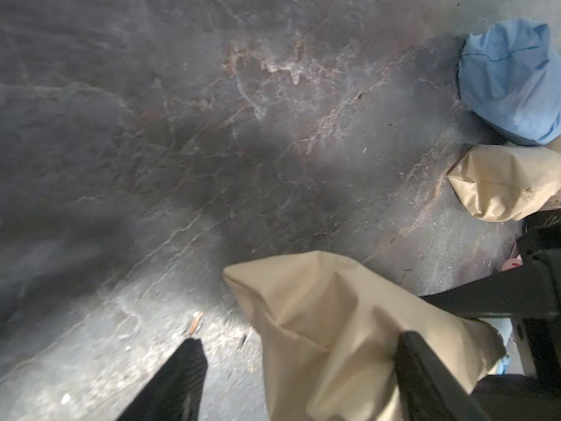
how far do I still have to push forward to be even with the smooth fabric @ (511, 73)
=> 0.163m
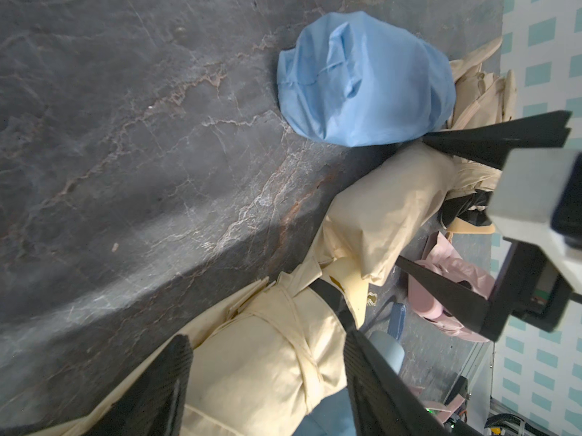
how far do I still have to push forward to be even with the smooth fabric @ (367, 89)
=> 0.074m
